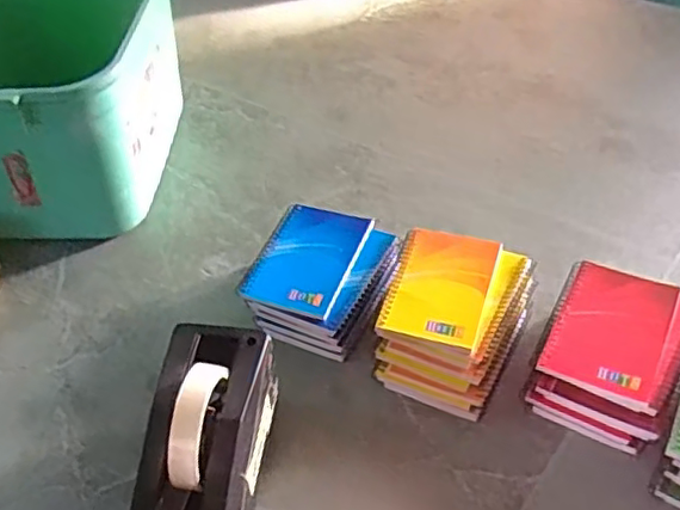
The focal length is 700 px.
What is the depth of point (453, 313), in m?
0.579
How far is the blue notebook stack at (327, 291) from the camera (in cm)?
65.0
